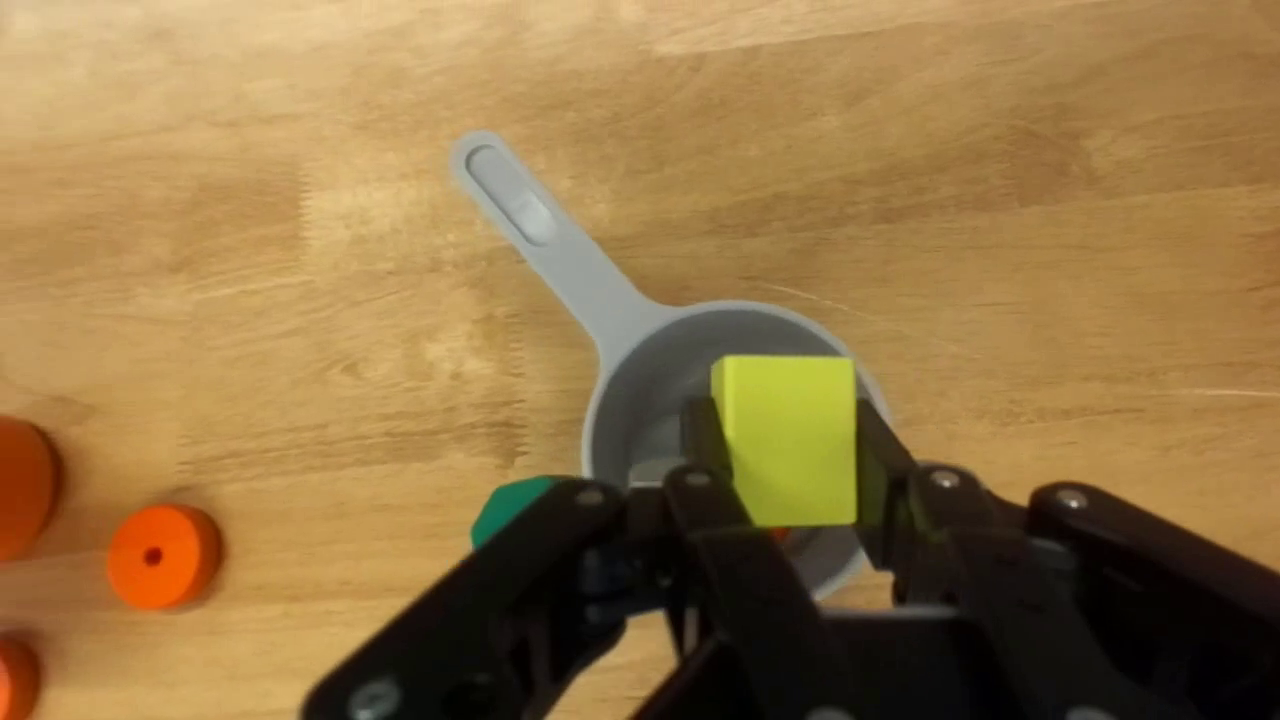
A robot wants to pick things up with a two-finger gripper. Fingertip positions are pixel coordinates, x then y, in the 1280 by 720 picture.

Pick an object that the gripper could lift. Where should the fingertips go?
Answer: [[490, 270], [583, 192]]

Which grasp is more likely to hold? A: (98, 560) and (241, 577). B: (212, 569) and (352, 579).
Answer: A

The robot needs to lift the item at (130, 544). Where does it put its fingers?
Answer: [[170, 475], [174, 635]]

